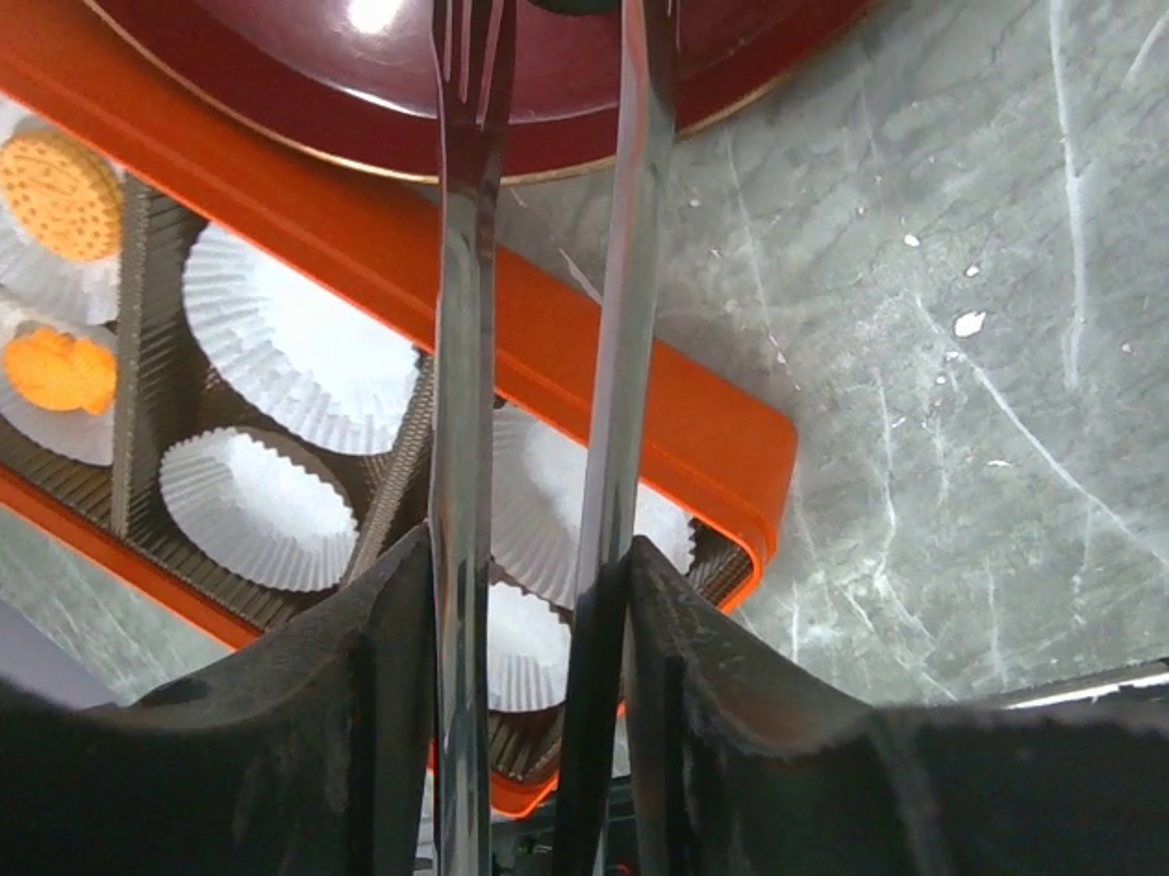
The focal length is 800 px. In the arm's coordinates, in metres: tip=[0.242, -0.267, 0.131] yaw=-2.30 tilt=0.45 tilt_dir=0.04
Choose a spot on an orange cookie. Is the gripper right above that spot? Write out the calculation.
Orange cookie: pixel (60, 193)
Spot straight below the gripper: (674, 307)
Offset right in the picture: about -0.224 m
Offset up in the picture: about 0.016 m
Picture right, in the arm's axes = (cos(yaw), sin(yaw)) = (cos(-2.30), sin(-2.30)) = (-0.666, -0.746)
Picture up, in the arm's axes = (-sin(yaw), cos(yaw)) = (0.746, -0.666)
Move = offset right * picture right + offset up * picture up = -0.224 * (-0.666, -0.746) + 0.016 * (0.746, -0.666) = (0.161, 0.156) m
New position = tip + move = (0.242, -0.267) + (0.161, 0.156) = (0.403, -0.111) m
Length of the move = sqrt(0.161^2 + 0.156^2) = 0.224 m
Lined up (within 0.02 m)? 0.224 >= 0.02, so no
